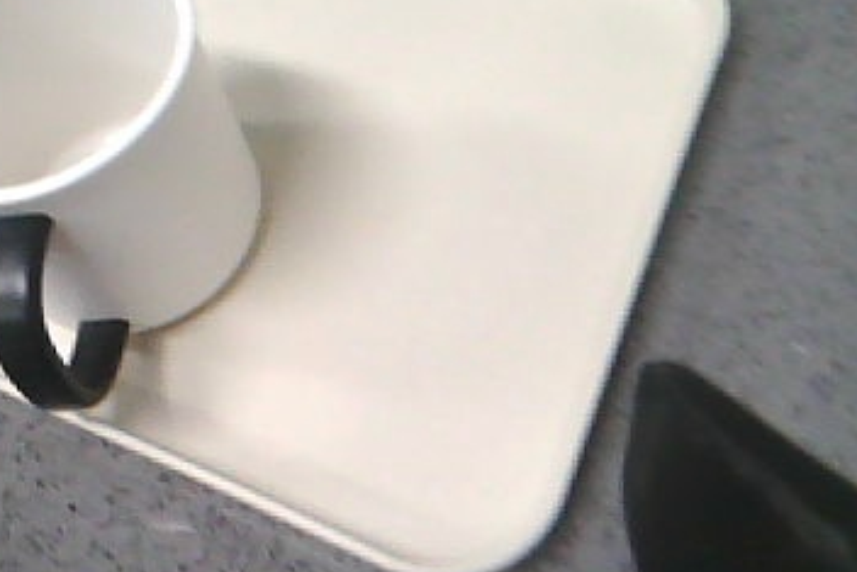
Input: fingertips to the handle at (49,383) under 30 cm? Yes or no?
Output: Yes
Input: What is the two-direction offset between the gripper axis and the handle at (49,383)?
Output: Left 5.9 cm / down 9.7 cm
